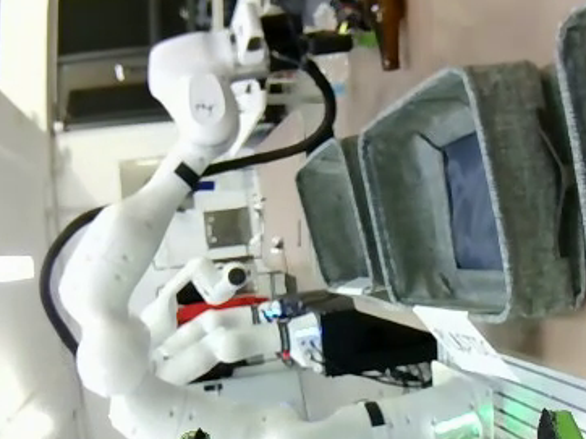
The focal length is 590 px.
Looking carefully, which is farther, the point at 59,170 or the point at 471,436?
the point at 59,170

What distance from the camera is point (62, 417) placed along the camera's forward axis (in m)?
4.54

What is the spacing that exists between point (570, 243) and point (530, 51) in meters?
0.19

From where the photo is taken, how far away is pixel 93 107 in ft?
18.71

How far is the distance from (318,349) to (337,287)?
1.02 meters

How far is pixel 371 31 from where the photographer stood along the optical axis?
0.87m

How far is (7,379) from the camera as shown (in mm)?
3484

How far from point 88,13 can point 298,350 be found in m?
4.96

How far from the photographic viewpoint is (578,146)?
0.33 meters

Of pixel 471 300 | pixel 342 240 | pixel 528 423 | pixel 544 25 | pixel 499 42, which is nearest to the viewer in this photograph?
pixel 544 25

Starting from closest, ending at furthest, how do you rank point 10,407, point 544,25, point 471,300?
point 544,25, point 471,300, point 10,407

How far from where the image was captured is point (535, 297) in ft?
1.49

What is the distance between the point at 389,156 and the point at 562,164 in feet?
0.94

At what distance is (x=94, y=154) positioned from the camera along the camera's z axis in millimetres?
5672

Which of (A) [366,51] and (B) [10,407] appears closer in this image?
(A) [366,51]

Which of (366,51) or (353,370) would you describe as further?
(353,370)

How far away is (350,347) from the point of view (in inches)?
76.44

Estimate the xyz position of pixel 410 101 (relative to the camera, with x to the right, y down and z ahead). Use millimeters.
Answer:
(114, -119, 571)

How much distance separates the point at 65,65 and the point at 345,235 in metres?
5.46

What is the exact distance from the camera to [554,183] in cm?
45.8

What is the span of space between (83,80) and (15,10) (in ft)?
3.46

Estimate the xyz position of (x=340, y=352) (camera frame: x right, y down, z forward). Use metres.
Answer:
(0.157, 0.443, 1.941)

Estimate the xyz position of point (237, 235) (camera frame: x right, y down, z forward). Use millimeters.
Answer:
(-579, 160, 6107)
